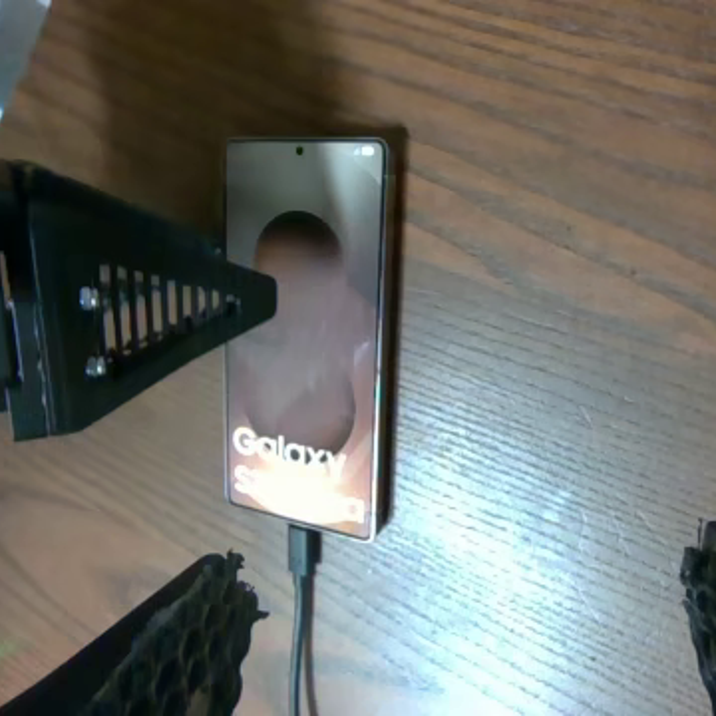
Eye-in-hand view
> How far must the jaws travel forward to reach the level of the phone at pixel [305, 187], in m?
Approx. 0.180 metres.
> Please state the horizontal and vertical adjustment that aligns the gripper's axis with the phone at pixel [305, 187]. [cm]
Shift 5.4 centimetres to the left and 2.7 centimetres up.
